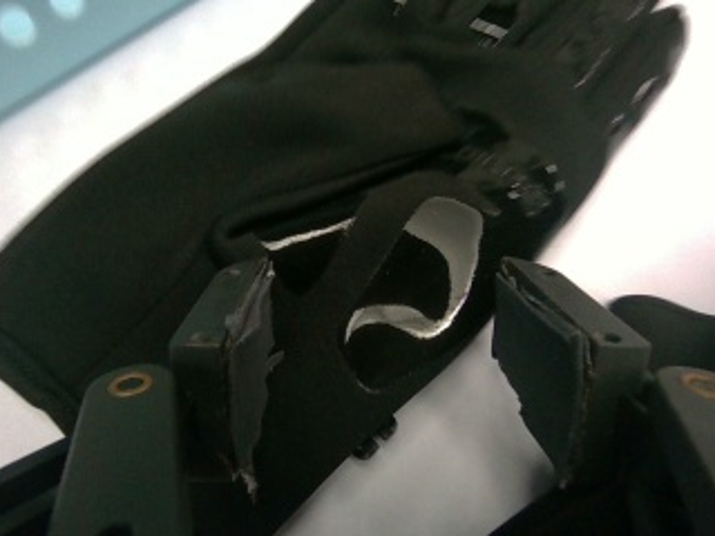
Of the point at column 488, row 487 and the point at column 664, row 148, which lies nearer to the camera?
The point at column 488, row 487

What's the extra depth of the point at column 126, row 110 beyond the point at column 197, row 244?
2.3 cm

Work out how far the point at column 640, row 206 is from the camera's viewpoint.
12.9 cm

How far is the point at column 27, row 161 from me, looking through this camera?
12.9 cm

